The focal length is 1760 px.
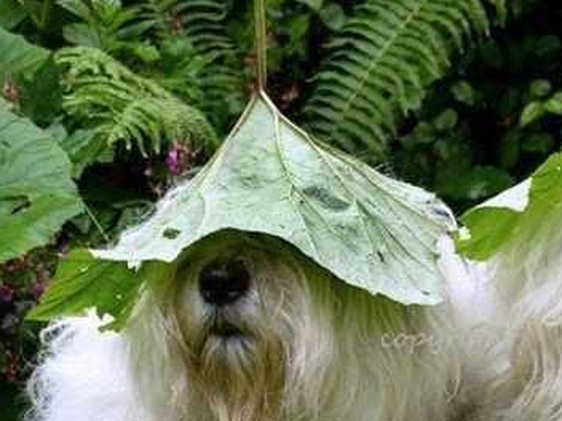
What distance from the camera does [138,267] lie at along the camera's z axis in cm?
269

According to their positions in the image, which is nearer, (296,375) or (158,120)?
(296,375)

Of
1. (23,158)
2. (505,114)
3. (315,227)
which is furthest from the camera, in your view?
(505,114)

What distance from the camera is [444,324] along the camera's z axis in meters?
2.91

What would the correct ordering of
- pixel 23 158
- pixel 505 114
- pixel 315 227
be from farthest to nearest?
pixel 505 114, pixel 23 158, pixel 315 227

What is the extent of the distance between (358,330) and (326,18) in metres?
2.16

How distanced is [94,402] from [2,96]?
1307 millimetres

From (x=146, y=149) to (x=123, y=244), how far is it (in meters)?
1.68

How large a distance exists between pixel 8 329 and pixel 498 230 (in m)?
1.51

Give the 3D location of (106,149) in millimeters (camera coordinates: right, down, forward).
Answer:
(-408, -144, 4141)

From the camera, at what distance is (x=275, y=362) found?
9.02 feet

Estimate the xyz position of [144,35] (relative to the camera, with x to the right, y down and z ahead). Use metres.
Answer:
(-0.37, -0.48, 4.82)

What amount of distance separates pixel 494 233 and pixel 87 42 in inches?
75.7

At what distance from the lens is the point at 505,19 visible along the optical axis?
14.8 feet

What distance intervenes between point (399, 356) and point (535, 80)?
6.27ft

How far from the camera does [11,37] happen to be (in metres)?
4.27

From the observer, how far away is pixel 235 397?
276cm

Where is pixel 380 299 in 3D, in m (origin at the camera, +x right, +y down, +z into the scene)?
(0.16, 0.14, 2.82)

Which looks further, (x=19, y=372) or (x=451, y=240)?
(x=19, y=372)

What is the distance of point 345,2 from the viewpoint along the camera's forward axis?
16.7 feet

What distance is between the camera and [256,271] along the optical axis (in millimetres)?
2731

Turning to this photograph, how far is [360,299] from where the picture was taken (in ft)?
9.20

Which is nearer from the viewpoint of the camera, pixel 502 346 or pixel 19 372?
pixel 502 346
